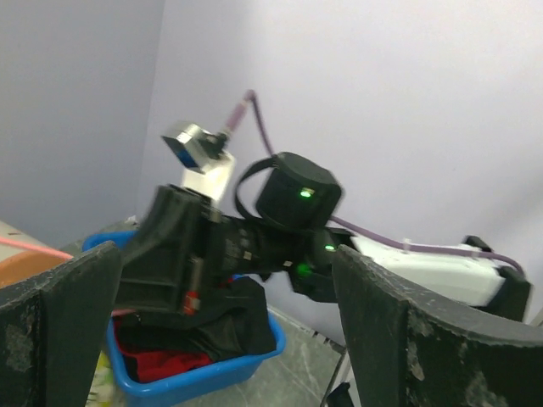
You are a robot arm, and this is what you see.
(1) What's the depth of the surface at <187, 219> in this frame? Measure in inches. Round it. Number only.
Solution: 12
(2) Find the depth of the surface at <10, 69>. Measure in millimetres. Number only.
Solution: 600
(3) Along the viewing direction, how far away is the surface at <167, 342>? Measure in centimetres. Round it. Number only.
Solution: 57
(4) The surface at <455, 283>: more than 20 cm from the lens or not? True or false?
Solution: True
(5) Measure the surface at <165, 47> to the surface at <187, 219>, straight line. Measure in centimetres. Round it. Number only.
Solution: 74
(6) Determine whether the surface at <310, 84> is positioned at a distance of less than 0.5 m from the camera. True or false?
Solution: False
